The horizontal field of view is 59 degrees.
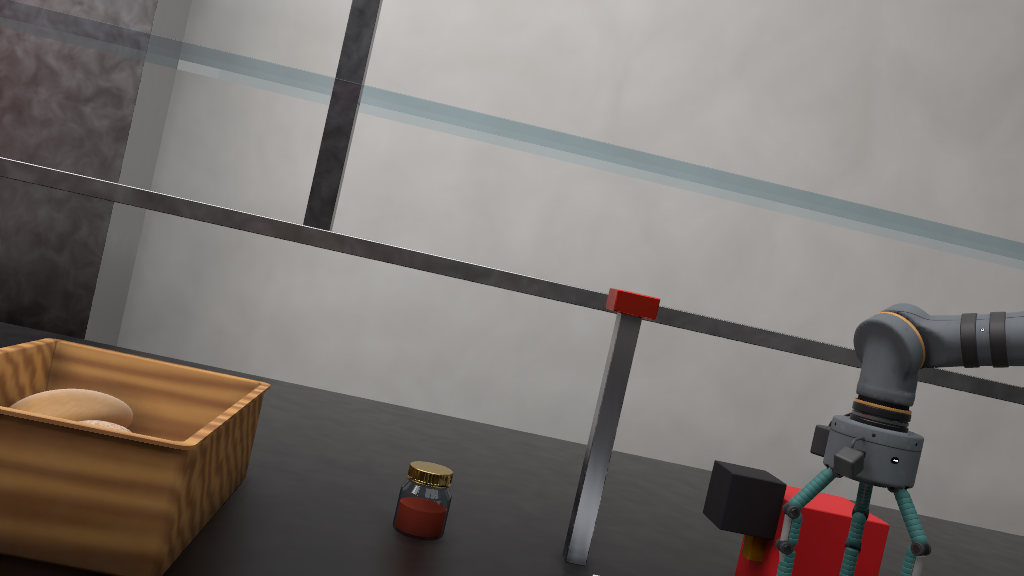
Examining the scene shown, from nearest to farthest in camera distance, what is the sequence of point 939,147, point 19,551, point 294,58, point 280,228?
point 19,551 → point 280,228 → point 294,58 → point 939,147

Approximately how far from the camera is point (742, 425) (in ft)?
9.49

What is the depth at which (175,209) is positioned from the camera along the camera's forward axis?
6.388ft

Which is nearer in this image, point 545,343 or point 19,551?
point 19,551

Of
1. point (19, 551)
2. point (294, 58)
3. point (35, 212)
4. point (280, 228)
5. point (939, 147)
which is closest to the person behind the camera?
point (19, 551)

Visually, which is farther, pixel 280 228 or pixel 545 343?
pixel 545 343

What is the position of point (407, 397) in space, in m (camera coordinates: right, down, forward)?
(-0.321, 0.336, 2.802)

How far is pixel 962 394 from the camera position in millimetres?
2950

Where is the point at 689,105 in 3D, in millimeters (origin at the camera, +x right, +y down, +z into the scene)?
(553, -568, 2841)

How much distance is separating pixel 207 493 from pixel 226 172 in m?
1.86

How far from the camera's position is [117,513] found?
0.88 meters

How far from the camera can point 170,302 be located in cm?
273.3

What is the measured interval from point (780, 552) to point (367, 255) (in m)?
1.19

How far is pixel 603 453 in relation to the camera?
1.24 m

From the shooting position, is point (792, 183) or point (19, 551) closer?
point (19, 551)

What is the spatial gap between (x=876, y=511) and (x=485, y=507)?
1212mm

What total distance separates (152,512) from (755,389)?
2306 mm

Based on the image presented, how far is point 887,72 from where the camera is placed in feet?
9.48

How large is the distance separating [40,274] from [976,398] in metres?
2.82

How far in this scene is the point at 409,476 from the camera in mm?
1216

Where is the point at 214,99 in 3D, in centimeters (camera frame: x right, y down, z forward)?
(-88.7, -56.2, 272.2)

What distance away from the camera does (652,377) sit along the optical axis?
286.3 cm

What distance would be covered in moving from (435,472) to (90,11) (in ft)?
5.85
